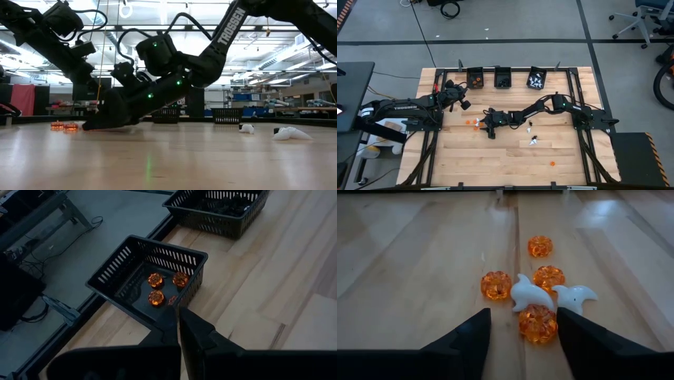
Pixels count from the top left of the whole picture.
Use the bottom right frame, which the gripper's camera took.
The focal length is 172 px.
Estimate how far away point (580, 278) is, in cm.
13.7
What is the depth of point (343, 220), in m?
0.220
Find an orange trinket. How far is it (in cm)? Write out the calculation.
Location: (537, 322)
Edge pixels: (536, 305), (539, 344)
Span in the image = sqrt((539 - 536)^2 + (344 - 305)^2) = 39 px
True span: about 2.3 cm
Distance = focal length * true span / span in the image = 172 * 2.3 / 39 = 10.1 cm
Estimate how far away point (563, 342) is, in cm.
9.5
